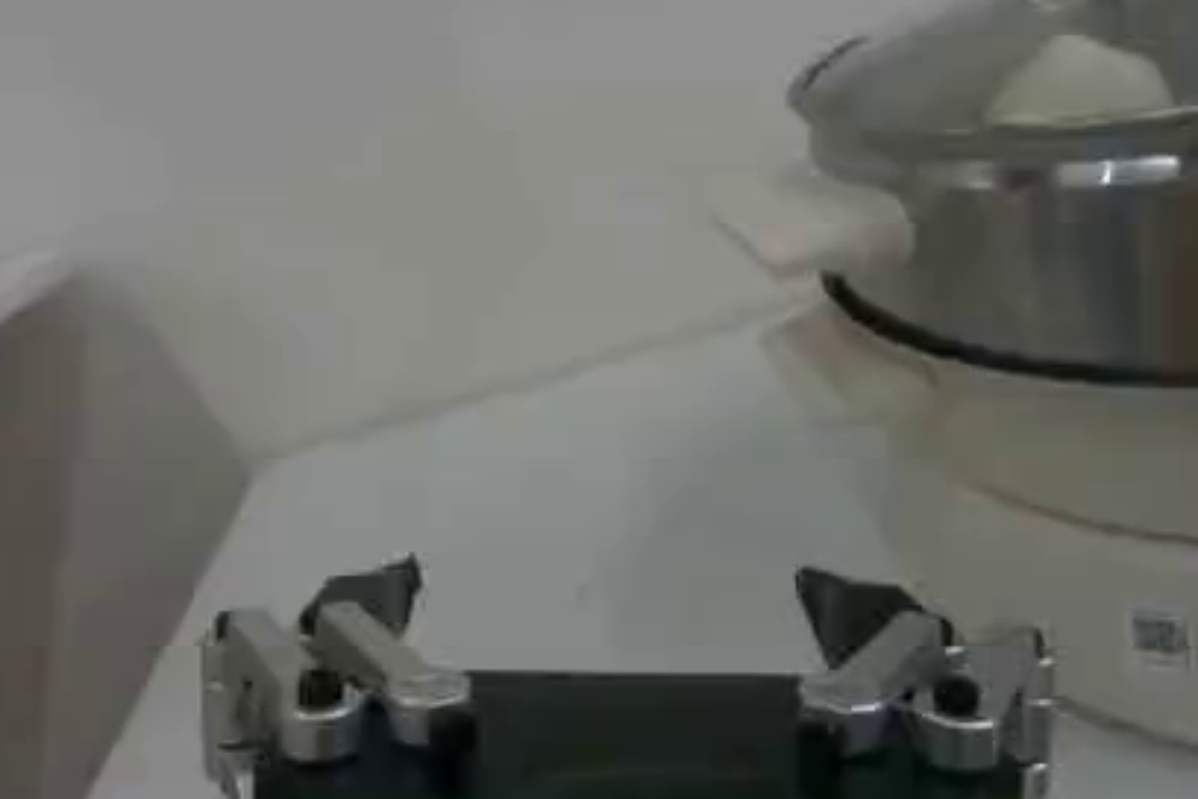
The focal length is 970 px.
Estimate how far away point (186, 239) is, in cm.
71.7
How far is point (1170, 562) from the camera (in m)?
0.282
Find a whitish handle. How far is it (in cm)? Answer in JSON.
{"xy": [814, 221], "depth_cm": 30.3}
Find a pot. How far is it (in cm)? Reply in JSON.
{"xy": [1152, 180], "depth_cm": 22.6}
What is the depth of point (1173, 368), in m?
0.245
